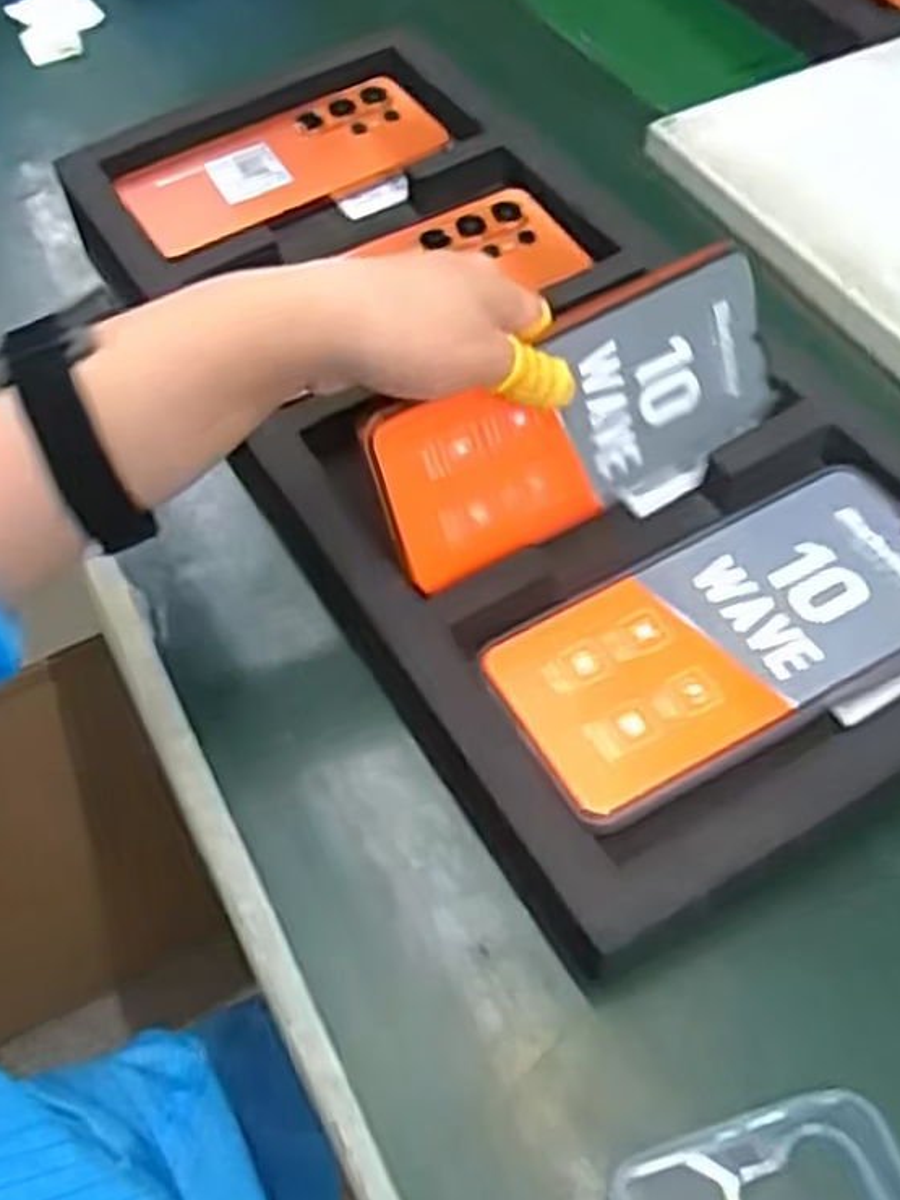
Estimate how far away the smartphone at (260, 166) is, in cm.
62.7
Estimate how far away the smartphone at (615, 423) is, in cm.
43.5
